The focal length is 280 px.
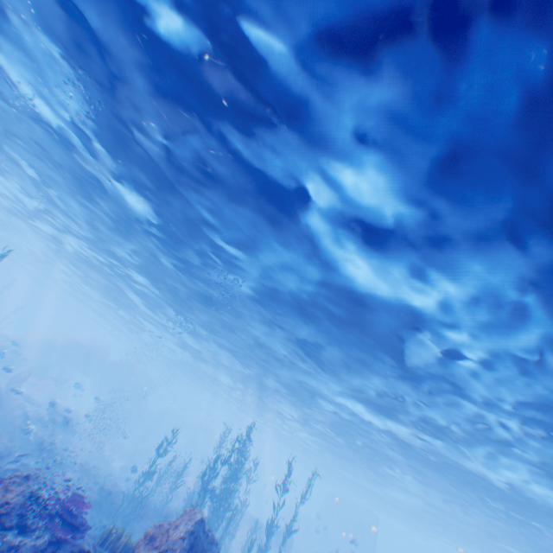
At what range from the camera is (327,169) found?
24.5 ft

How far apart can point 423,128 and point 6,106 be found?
59.8ft

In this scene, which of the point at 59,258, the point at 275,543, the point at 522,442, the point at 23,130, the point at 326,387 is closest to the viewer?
the point at 522,442

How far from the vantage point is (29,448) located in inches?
644

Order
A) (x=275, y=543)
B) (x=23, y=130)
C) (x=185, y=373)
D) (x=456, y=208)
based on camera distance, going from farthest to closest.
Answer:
(x=185, y=373), (x=275, y=543), (x=23, y=130), (x=456, y=208)

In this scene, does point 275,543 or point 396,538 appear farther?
point 396,538

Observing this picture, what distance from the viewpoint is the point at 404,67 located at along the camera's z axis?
5.21 m

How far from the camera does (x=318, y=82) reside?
6.08m

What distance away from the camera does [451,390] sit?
12.0 m

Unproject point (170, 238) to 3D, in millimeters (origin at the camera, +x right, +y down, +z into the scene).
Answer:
(-5590, -1985, 14602)

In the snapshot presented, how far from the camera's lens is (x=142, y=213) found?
1416cm

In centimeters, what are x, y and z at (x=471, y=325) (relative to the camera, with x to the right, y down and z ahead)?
(625, 157, 888)

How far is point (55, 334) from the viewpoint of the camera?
123 ft

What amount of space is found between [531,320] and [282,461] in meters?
81.6

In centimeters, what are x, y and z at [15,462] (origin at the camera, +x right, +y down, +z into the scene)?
(-1051, 749, 1112)

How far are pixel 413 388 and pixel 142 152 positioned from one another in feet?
52.2

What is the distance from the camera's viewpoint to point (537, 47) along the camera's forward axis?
4.28 m

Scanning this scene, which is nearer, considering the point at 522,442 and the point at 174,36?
the point at 174,36

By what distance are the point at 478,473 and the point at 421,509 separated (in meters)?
21.8

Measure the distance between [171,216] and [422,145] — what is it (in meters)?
10.7

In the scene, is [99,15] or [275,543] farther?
[275,543]

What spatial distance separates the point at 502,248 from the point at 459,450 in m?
15.0

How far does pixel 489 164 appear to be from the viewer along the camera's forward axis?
5641mm
